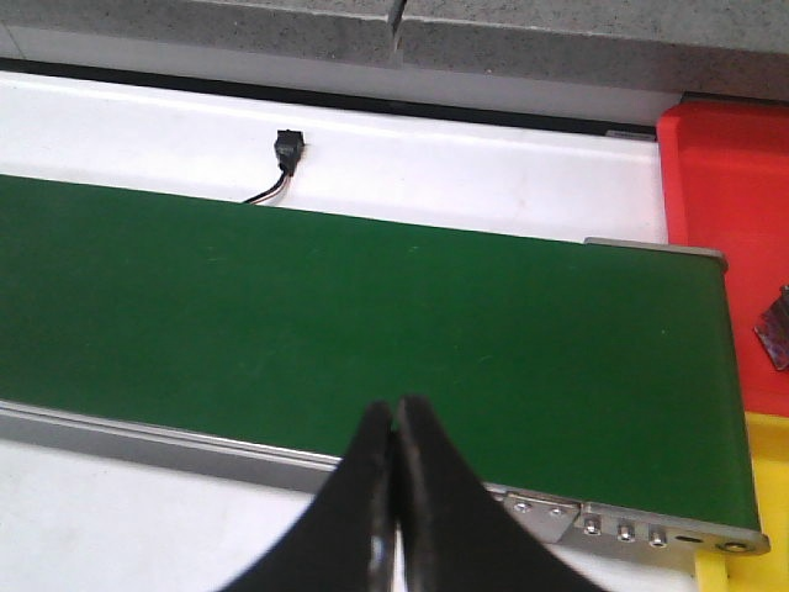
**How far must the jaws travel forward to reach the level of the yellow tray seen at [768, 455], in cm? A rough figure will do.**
Roughly 19 cm ahead of the tips.

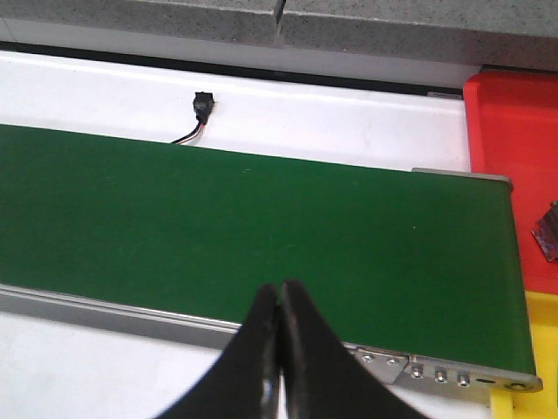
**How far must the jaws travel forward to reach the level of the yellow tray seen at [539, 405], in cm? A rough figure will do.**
Roughly 15 cm ahead of the tips.

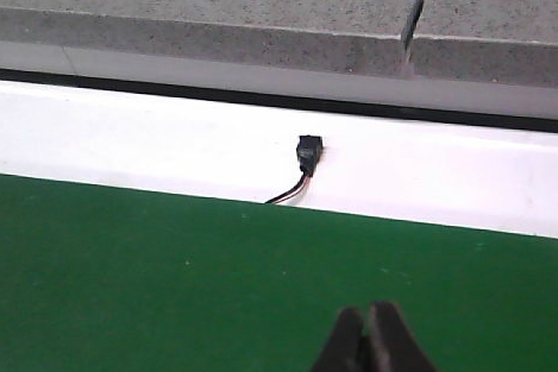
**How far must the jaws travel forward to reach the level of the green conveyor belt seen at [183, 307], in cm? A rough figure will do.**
Roughly 20 cm ahead of the tips.

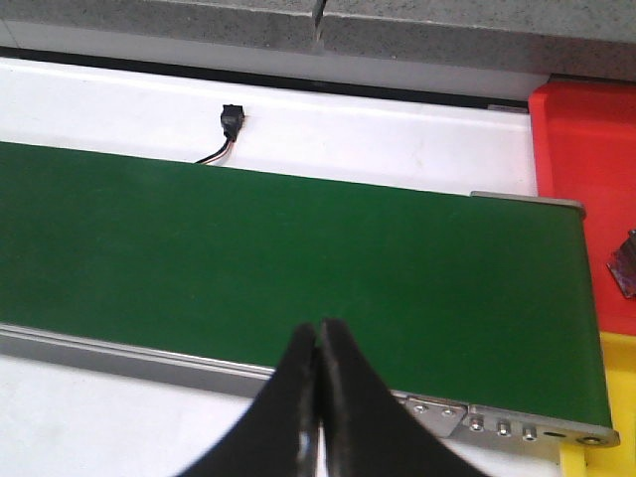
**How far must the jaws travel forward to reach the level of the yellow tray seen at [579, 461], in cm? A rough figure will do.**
Roughly 13 cm ahead of the tips.

